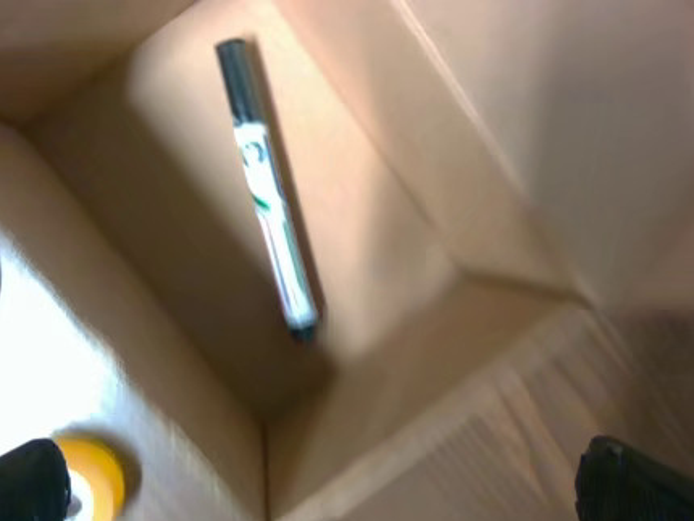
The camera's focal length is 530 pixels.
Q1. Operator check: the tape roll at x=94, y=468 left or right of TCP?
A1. Left.

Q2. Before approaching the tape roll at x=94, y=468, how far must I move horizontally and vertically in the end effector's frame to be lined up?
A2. 10.9 centimetres left / 11.4 centimetres down.

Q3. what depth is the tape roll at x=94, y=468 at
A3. 25.3 centimetres.

